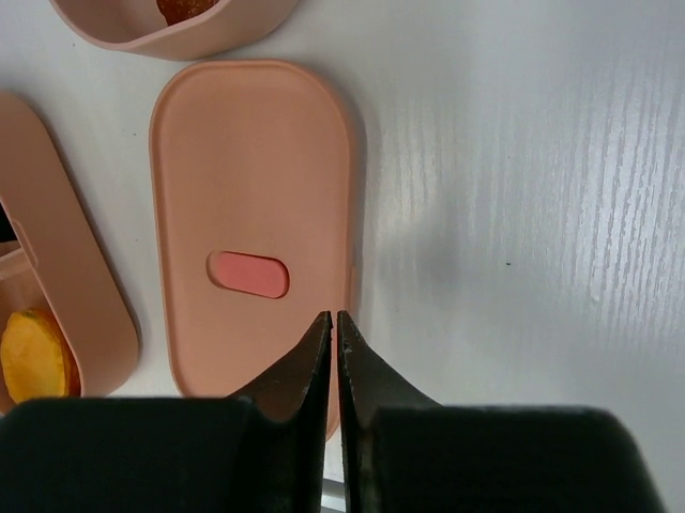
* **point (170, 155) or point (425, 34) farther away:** point (170, 155)
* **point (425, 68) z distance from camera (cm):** 15.5
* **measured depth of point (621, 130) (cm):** 13.9
